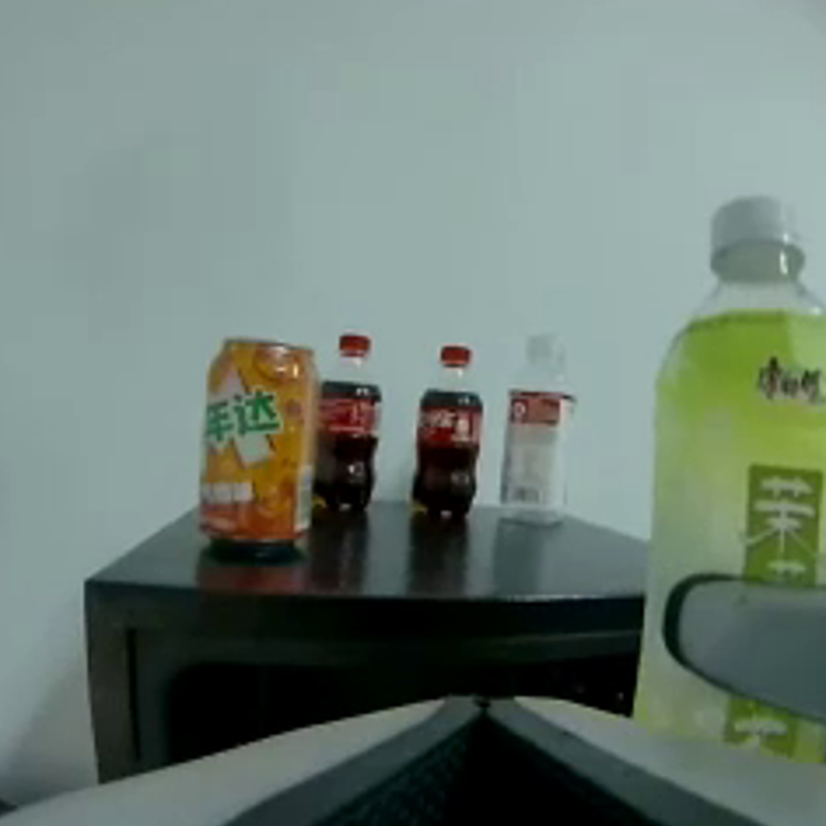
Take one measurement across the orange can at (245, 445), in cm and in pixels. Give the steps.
True span ≈ 5.9 cm
Endpoints: (203, 443), (311, 450)
Apparent span = √((311 − 203)² + (450 − 443)²) = 108 px
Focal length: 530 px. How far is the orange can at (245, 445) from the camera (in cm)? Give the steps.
Depth = focal length × true span ÷ apparent span = 530 × 5.9 ÷ 108 = 29.0 cm
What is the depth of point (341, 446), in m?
0.46
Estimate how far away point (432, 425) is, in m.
0.48
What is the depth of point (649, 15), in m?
0.72
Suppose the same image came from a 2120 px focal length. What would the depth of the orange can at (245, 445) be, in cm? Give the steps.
Depth = focal length × true span ÷ apparent span = 2120 × 5.9 ÷ 108 = 115.8 cm
